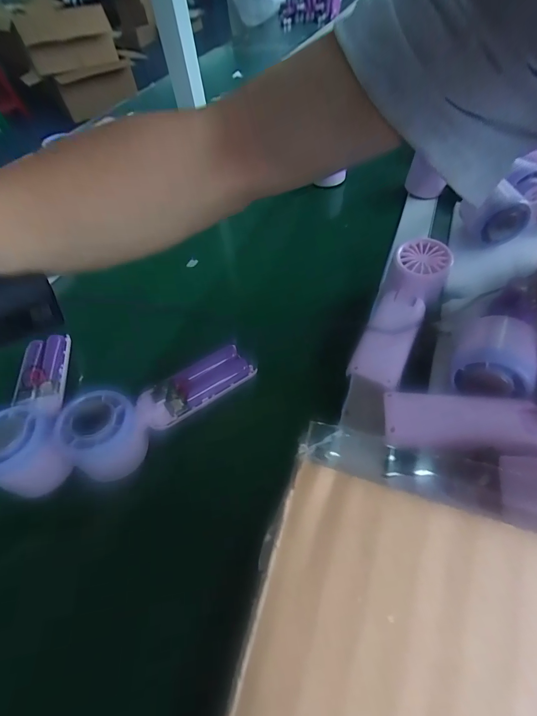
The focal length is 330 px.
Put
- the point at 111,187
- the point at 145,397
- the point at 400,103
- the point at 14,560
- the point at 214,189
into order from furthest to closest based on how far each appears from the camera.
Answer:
the point at 14,560 → the point at 145,397 → the point at 214,189 → the point at 111,187 → the point at 400,103

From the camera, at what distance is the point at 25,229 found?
18.1cm

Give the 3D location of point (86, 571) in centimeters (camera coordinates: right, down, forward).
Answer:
(-18.4, 21.6, 33.1)

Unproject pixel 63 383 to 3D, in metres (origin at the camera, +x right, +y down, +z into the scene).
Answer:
(-0.194, 0.024, 0.308)

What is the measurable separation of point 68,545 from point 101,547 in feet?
0.106

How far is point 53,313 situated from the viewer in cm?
19.0

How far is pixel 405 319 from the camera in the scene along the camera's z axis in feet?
0.988

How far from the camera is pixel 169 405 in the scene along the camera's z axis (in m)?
0.276

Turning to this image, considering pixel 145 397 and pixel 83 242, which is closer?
pixel 83 242

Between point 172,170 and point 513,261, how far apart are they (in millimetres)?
409

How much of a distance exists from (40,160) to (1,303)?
0.081 meters

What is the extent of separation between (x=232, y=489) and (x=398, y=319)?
0.868ft

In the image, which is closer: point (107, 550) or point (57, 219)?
point (57, 219)

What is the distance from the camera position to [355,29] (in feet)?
0.551

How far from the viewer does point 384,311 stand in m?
0.310

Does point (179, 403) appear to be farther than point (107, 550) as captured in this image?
No

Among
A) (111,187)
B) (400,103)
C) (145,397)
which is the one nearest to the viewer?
(400,103)

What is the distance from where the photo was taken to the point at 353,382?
0.299 metres

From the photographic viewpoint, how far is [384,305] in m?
0.315

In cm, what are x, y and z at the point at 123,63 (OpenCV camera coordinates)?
(-88.5, -179.3, 199.0)

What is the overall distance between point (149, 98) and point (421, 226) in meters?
0.795

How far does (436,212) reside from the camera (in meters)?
0.466

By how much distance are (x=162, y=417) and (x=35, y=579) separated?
0.221 metres
